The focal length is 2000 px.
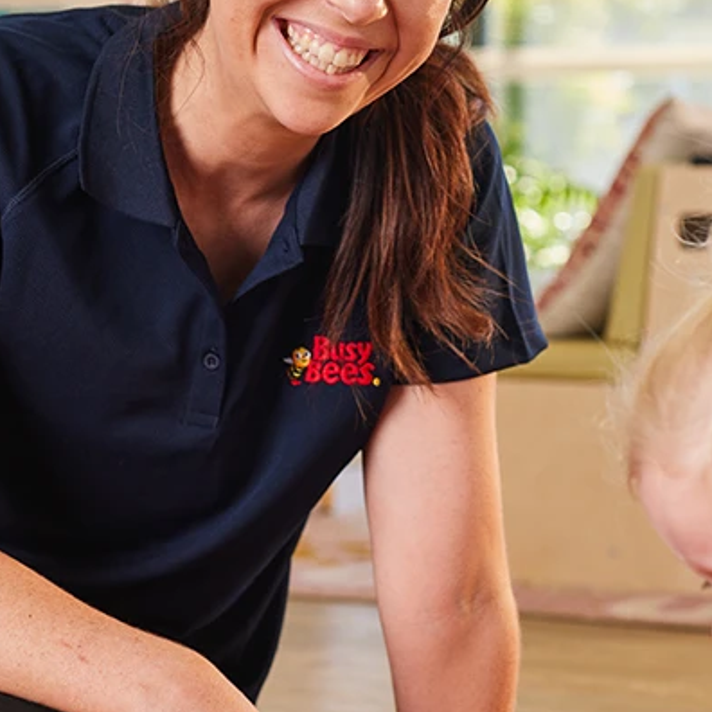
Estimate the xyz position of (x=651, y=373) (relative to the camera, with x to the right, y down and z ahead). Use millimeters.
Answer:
(147, 8, 994)

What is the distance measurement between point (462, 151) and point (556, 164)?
425 centimetres

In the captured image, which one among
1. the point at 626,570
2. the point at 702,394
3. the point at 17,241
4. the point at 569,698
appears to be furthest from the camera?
the point at 626,570

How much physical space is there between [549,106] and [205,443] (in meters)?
4.40

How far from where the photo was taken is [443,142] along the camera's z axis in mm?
1417

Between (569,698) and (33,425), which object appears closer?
(33,425)

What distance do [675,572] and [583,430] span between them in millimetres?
261

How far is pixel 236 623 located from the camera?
5.02 feet

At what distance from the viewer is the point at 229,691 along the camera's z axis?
1167mm

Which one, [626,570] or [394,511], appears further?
[626,570]

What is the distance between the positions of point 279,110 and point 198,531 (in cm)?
31

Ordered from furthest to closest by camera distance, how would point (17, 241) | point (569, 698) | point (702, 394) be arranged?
point (569, 698) → point (17, 241) → point (702, 394)

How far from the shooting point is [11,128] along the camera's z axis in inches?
52.0

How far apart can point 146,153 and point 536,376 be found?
1.93 meters

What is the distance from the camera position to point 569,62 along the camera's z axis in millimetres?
5568

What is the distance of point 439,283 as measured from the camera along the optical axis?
140cm

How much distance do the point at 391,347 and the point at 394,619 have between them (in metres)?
0.20

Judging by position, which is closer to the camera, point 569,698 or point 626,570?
point 569,698

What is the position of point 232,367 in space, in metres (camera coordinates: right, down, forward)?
(-0.08, 0.01, 1.37)

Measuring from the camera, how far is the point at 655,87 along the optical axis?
555cm

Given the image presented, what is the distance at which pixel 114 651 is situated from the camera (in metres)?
1.17

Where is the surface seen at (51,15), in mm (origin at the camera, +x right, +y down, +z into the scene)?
(-228, -255, 1490)

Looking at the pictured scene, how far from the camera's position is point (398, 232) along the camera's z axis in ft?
4.58
